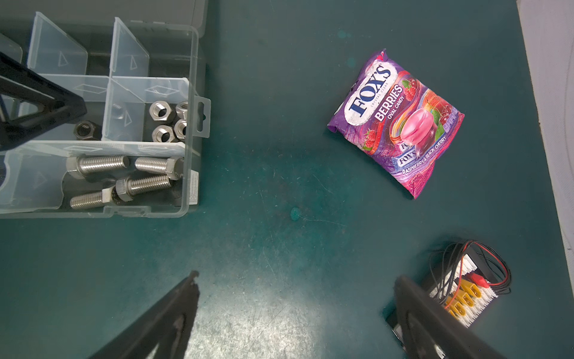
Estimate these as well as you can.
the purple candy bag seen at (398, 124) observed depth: 25 centimeters
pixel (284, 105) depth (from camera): 28 centimeters
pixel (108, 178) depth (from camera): 24 centimeters
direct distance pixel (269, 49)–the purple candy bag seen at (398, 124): 20 centimeters
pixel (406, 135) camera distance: 25 centimeters
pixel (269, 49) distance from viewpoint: 29 centimeters
